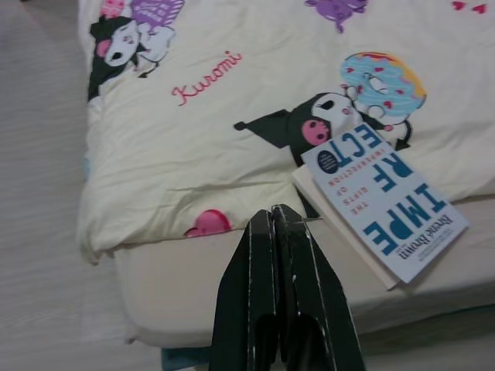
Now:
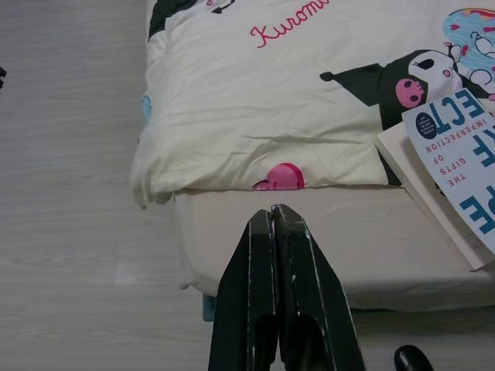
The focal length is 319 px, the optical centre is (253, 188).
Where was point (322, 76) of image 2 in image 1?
[236, 126]
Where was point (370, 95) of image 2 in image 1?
[280, 138]
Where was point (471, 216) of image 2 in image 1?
[374, 240]
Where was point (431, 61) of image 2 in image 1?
[332, 102]
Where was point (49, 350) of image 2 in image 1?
out of view
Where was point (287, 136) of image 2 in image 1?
[208, 185]
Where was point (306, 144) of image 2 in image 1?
[227, 189]
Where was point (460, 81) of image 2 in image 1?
[360, 116]
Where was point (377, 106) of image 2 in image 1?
[287, 147]
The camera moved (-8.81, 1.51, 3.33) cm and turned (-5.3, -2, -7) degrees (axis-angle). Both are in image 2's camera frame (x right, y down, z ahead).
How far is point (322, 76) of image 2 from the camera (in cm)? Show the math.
In image 1: (236, 126)
Lens distortion: small
With the camera's turn undone = (236, 126) rotated by (5.3, 2, 7) degrees = (257, 94)
Shift in x = 257 - 322 = -65 px
Pixels from centre = 257 - 253 = 4 px
Depth = (focal length * move right - pixels from centre * move ahead) / shift = (319 * (-8.81) - 4 * 3.33) / (-65) = (-2810.39 - 13.32) / (-65) = -2823.71 / (-65) = 43.4 cm
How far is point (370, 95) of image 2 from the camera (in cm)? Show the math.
In image 1: (280, 138)
Lens distortion: small
With the camera's turn undone = (280, 138) rotated by (5.3, 2, 7) degrees = (300, 112)
Shift in x = 300 - 370 = -70 px
Pixels from centre = 300 - 253 = 47 px
Depth = (focal length * move right - pixels from centre * move ahead) / shift = (319 * (-8.81) - 47 * 3.33) / (-70) = (-2810.39 - 156.51) / (-70) = -2966.9 / (-70) = 42.4 cm
